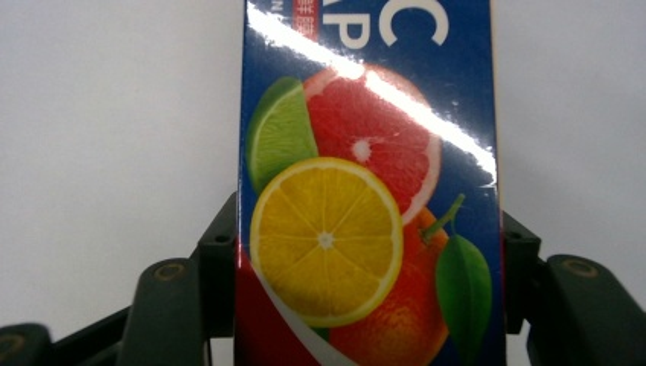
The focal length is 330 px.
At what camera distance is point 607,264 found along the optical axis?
0.393ft

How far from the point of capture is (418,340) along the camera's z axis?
56 mm

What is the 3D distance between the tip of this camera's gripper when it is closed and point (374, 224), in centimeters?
5.5

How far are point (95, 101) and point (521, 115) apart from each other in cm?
15.9

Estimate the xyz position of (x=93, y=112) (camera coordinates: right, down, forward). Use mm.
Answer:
(-84, -26, 121)

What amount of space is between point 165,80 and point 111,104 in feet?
0.070

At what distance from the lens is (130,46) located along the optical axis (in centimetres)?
12.3

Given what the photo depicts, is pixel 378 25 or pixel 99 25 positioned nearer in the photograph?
pixel 378 25

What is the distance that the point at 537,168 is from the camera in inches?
4.81

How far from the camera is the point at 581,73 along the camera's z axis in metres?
0.125

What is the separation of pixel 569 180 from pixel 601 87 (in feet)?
0.126

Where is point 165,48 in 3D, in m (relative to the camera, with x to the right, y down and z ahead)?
(-0.059, -0.050, 0.123)

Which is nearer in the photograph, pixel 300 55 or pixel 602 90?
pixel 300 55

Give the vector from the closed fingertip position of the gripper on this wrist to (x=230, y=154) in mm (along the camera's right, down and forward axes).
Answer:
(-42, -17, 8)

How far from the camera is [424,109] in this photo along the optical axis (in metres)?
0.059

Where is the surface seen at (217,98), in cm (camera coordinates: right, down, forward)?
(-3.9, -3.1, 12.2)

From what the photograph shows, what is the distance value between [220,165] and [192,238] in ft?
0.091

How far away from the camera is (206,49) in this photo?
0.124m

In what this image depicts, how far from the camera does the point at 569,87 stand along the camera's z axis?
0.125 metres

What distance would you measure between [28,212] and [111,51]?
6.6 cm

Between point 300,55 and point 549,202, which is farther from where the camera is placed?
point 549,202

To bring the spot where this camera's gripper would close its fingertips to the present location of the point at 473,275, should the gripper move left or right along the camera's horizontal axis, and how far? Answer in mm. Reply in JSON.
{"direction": "right", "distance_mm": 17}

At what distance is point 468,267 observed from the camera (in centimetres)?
5.6

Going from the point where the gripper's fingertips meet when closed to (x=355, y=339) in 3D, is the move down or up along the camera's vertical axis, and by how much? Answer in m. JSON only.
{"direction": "down", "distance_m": 0.020}
